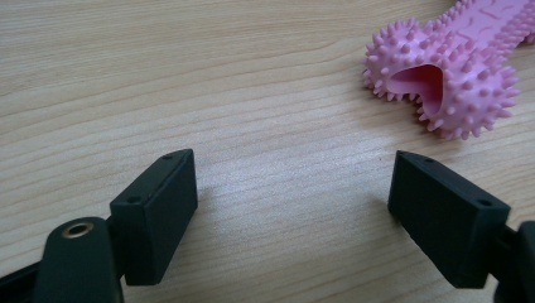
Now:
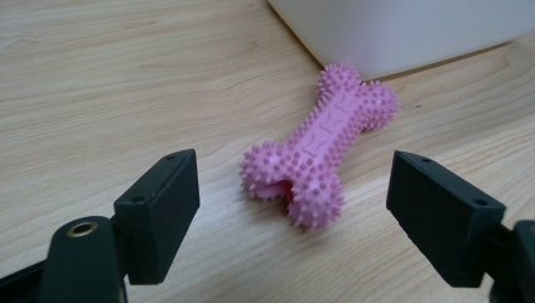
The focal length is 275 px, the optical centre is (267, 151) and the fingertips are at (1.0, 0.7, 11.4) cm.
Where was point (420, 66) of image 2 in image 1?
out of view
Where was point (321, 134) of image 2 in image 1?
[482, 19]
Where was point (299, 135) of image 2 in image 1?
[451, 18]
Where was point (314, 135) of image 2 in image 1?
[473, 19]
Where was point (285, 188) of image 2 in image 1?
[421, 85]
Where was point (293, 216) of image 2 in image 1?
[430, 117]
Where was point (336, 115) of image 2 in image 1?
[504, 0]
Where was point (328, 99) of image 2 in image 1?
out of view
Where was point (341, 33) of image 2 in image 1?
out of view
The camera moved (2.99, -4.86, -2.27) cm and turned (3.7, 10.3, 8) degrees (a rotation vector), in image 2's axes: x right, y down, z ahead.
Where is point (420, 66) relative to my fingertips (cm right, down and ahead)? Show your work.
Same point in image 1: out of view, so can't triangulate
Depth by eye ≈ 22.9 cm
Right of the camera ≈ 12.9 cm
Down from the camera ≈ -7.2 cm
From the fingertips = (right, down, depth) - fingertips = (12.9, -7.2, 22.9) - (1.0, 0.7, 11.4) = (11.9, -7.9, 11.5) cm
Would closing now pinch that exact spot? no
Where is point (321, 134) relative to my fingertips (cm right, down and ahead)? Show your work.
Same point in image 1: (482, 19)
Lens distortion: small
With the camera's turn undone = (482, 19) rotated by (-3.7, -10.3, -8) degrees = (391, 31)
Shift in y = 31 - 134 = -103 px
Pixels from centre = 31 - 151 = -120 px
Depth = (focal length · move down - pixels from centre · move ahead) / shift = (275 · (-4.86) - (-120) · (-2.27)) / (-103) = (-1336.5 - 272.4) / (-103) = -1608.9 / (-103) = 15.6 cm
Right of the camera = (x - centre x) · depth / focal length = (321 - 267) · 15.6 / 275 = 3.1 cm
Down from the camera = (y - centre y) · depth / focal length = (134 - 151) · 15.6 / 275 = -1.0 cm
From the fingertips = (right, down, depth) - fingertips = (3.1, -1.0, 15.6) - (1.0, 0.7, 11.4) = (2.1, -1.7, 4.2) cm
Would closing now pinch that exact spot? no
